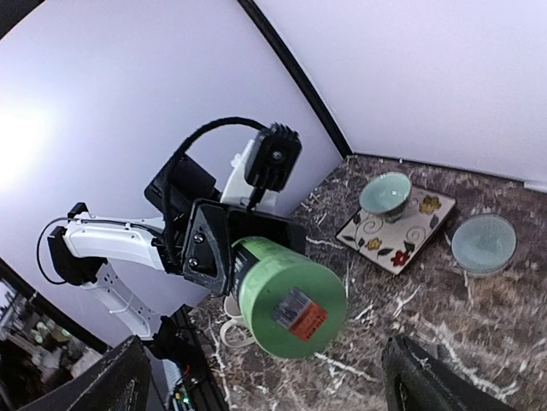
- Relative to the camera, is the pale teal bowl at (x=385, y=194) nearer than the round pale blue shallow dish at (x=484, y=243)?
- Nope
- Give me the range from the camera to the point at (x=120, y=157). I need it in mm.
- 676 mm or so.
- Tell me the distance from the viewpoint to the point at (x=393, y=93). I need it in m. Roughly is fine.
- It's about 0.61 m away.
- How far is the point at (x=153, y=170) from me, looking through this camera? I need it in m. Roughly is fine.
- Roughly 0.72 m from the viewpoint.
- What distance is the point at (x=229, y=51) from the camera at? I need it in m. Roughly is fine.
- Somewhere near 0.74 m.
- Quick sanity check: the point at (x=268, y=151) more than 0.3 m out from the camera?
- Nope
